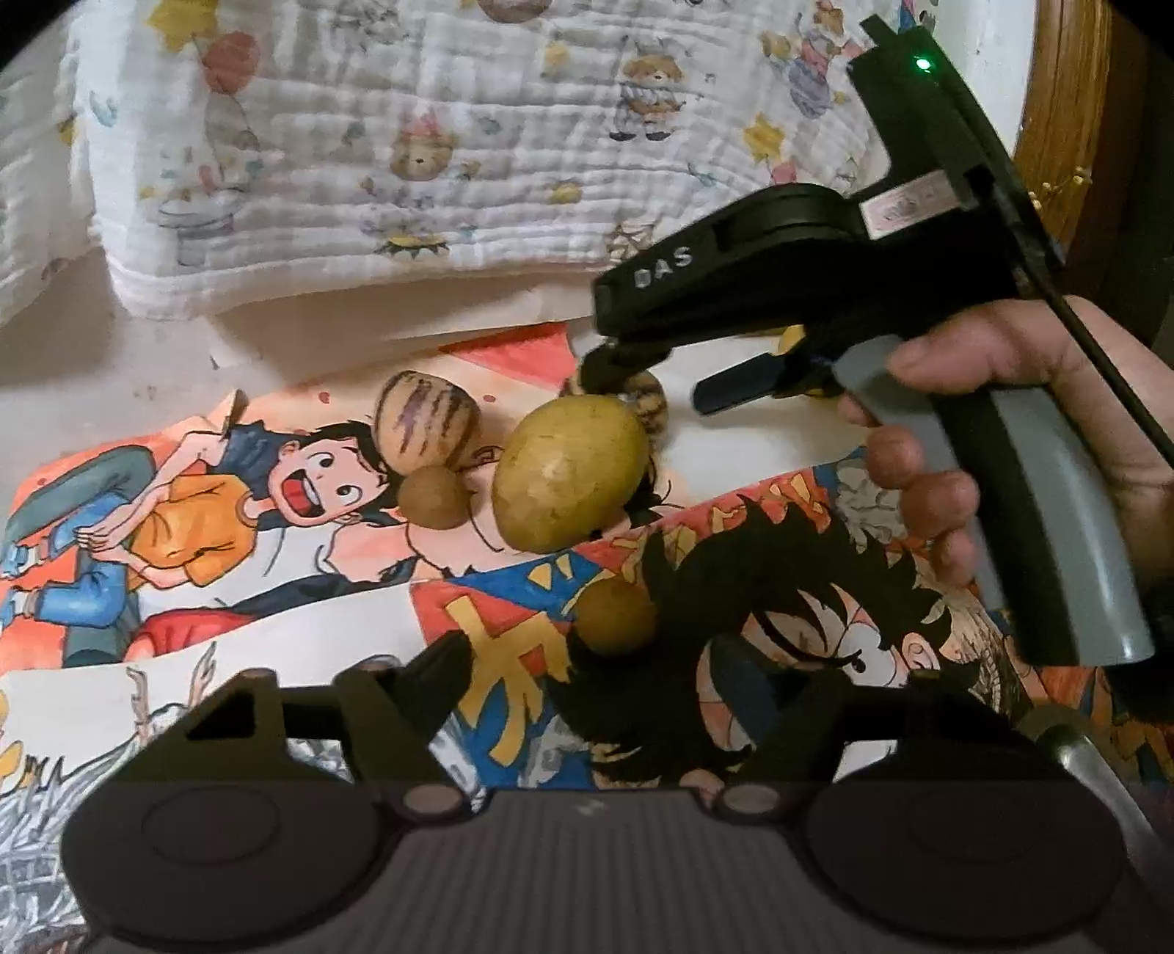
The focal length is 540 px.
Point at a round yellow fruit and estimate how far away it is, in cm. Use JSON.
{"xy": [572, 465], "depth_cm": 20.4}
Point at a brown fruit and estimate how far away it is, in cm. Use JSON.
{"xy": [434, 494], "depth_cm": 21.9}
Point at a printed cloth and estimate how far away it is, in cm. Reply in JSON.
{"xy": [238, 150], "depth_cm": 13.6}
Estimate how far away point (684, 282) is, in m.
0.145
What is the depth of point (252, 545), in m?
0.206
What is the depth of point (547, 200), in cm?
24.6
